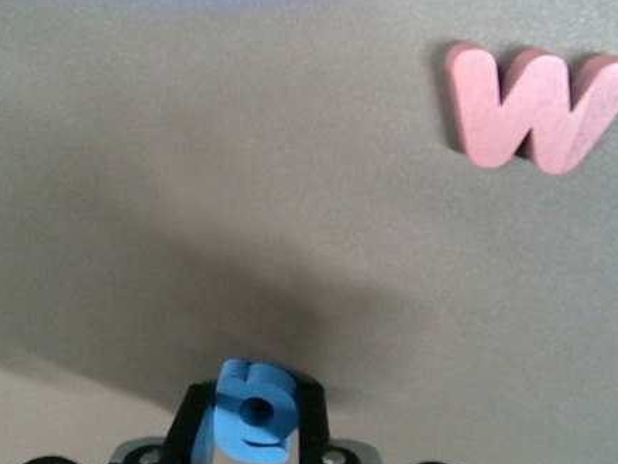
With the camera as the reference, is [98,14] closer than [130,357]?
Yes

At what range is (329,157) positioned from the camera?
0.12 m

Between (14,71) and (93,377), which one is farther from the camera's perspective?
(93,377)

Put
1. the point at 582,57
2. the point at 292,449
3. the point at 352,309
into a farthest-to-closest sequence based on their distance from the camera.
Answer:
the point at 292,449 > the point at 352,309 > the point at 582,57

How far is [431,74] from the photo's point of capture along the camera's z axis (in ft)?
0.38

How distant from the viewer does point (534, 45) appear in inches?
4.37

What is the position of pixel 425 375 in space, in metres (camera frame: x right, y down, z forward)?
(0.032, 0.039, 0.151)

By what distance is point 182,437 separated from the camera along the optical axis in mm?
128

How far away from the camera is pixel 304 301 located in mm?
142

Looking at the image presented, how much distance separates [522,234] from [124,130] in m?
0.10

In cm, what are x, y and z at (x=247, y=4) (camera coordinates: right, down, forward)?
(-1.2, -4.6, 11.0)

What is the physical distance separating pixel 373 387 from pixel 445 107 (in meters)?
0.08

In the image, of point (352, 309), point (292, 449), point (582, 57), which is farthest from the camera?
point (292, 449)

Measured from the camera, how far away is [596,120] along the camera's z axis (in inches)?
4.34

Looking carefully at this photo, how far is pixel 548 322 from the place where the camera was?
14.1 centimetres

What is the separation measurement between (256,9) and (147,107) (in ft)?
0.11

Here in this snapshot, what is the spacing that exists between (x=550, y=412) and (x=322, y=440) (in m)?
0.07

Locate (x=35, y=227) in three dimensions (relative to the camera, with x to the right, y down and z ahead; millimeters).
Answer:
(-69, -1, 136)

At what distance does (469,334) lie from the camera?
0.14 meters

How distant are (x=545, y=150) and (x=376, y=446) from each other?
0.10 metres

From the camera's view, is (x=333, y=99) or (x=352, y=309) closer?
(x=333, y=99)

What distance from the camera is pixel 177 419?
0.450 feet

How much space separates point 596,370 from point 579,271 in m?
0.03
